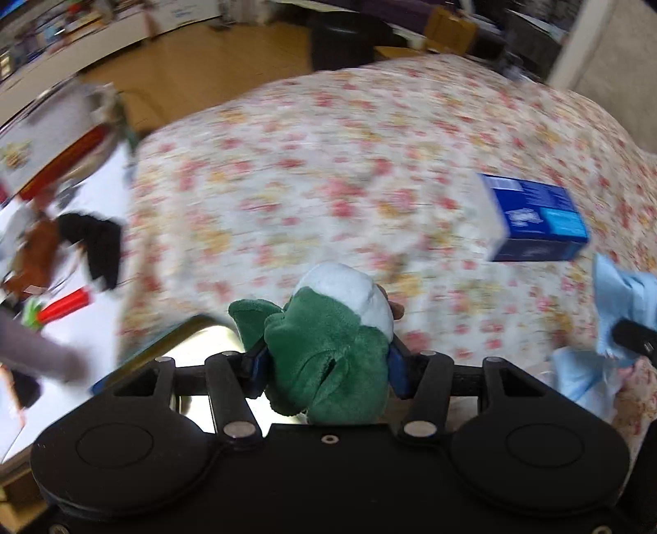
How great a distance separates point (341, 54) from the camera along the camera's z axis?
3.317 ft

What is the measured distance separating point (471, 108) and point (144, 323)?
2.001ft

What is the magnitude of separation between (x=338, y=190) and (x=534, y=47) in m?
1.082

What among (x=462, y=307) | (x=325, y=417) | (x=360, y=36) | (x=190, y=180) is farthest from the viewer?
(x=360, y=36)

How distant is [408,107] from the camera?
1.493 feet

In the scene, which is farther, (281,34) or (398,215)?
(281,34)

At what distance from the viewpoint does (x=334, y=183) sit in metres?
0.340

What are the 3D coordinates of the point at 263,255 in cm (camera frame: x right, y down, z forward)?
(-7.0, -1.3, 31.2)

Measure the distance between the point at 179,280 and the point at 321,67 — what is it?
1.190m

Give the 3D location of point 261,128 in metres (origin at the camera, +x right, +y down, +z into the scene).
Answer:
(-0.101, -0.201, 0.403)

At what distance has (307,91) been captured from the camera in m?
0.443

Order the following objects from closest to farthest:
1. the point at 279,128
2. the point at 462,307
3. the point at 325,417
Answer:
the point at 325,417, the point at 462,307, the point at 279,128

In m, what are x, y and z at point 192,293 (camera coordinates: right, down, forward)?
(-0.167, 0.031, 0.342)

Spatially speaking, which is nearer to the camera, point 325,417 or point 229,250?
point 325,417

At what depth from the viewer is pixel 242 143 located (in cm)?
38.7

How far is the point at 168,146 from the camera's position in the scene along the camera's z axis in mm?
393

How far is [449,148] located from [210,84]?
4.154 ft

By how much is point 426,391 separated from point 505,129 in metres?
0.538

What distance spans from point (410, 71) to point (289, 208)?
0.439 meters

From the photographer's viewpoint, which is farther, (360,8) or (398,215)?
(360,8)

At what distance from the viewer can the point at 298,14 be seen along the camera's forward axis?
158.6 cm

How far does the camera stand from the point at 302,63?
1306mm

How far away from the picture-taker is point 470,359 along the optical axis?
26.4 cm
